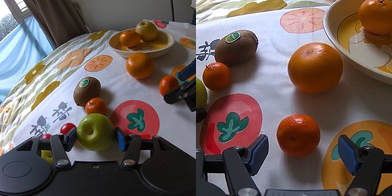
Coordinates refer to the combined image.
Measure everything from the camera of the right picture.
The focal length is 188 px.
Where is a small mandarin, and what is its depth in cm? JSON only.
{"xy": [298, 135], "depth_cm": 13.6}
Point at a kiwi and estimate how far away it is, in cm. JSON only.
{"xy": [236, 46], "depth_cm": 22.6}
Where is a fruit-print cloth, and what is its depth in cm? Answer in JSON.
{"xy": [387, 103], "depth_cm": 19.3}
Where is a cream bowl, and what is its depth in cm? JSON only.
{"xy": [382, 73], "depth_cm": 17.3}
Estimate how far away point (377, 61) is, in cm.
22.2
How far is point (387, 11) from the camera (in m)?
0.21
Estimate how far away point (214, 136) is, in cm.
19.0
